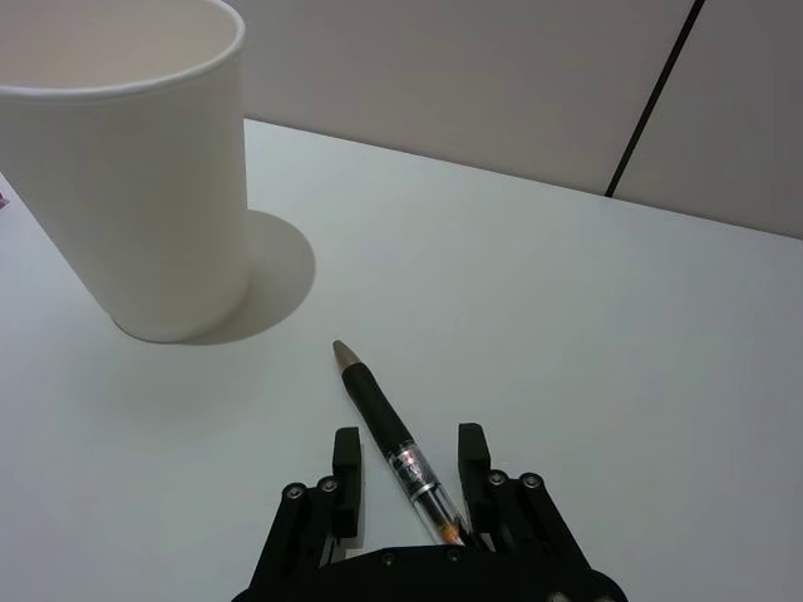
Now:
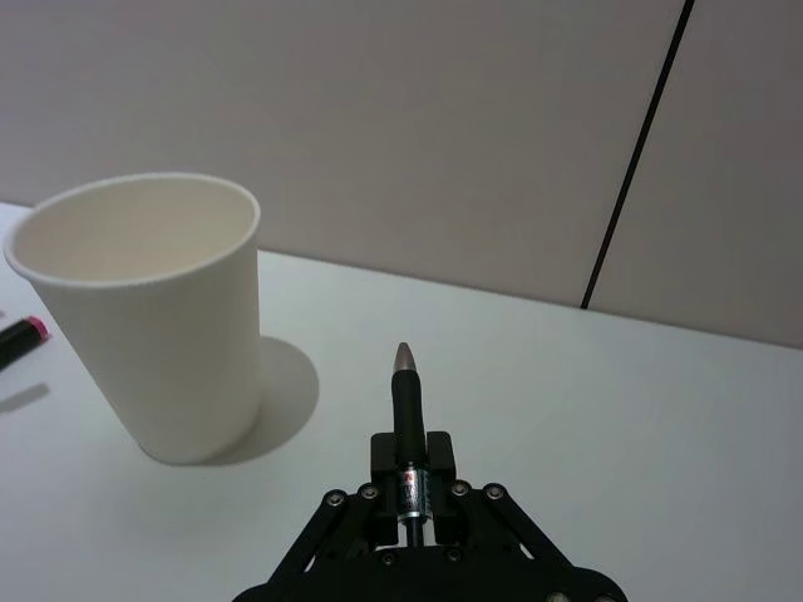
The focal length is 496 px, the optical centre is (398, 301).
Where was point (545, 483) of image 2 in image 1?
[562, 378]
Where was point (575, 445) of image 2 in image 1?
[596, 341]
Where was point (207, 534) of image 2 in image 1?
[190, 416]
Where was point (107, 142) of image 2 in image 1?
out of view
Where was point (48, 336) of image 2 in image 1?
[4, 202]
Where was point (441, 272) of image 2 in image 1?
[455, 150]
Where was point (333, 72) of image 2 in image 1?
out of view
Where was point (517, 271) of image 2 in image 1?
[543, 151]
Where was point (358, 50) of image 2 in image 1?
out of view
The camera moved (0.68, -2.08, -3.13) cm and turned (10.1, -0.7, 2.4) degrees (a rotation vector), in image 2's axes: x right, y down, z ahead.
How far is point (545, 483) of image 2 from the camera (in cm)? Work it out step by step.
In image 1: (562, 378)
Lens distortion: small
Without the rotation = (562, 378) rotated by (-10.1, 0.7, -2.4) degrees = (581, 464)
Shift in x = 581 - 545 = 36 px
Pixels from centre = 581 - 398 = 183 px
Depth = (focal length * move right - pixels from centre * move ahead) / shift = (496 * 0.68 - 183 * (-3.13)) / 36 = (337.28 - (-572.79)) / 36 = 910.07 / 36 = 25.3 cm
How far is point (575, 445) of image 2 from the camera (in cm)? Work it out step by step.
In image 1: (596, 341)
Lens distortion: small
Without the rotation = (596, 341) rotated by (-10.1, 0.7, -2.4) degrees = (612, 423)
Shift in x = 612 - 575 = 37 px
Pixels from centre = 612 - 398 = 214 px
Depth = (focal length * move right - pixels from centre * move ahead) / shift = (496 * 0.68 - 214 * (-3.13)) / 37 = (337.28 - (-669.82)) / 37 = 1007.1 / 37 = 27.2 cm
